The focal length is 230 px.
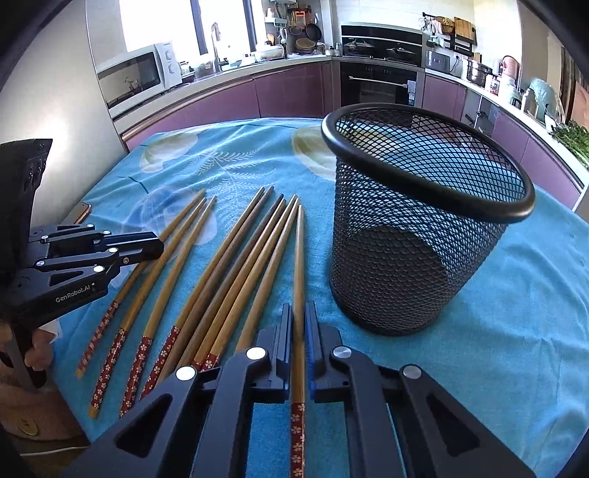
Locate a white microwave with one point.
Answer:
[136, 74]

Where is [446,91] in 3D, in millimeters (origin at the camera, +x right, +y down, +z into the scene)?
(1392, -1512, 1323)

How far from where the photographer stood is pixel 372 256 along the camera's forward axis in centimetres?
8.1

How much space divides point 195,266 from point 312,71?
1966 mm

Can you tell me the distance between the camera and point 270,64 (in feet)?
2.967

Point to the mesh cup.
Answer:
(423, 235)

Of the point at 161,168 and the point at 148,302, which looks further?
the point at 161,168

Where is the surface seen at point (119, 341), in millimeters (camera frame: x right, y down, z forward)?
(-131, 64, 119)

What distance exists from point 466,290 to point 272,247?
0.470 feet

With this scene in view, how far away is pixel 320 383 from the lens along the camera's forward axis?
0.221 feet

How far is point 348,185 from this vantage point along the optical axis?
2.91 inches

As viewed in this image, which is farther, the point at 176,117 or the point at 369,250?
the point at 176,117

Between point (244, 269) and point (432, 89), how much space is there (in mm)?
2370

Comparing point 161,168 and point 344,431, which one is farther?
point 161,168

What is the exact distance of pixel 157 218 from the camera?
0.664 feet

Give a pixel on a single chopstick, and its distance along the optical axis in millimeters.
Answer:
[299, 265], 147 millimeters

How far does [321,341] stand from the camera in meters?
0.086

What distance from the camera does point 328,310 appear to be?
13.0cm

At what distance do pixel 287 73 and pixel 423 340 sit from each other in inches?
61.14

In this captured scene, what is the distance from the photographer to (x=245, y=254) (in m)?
0.159
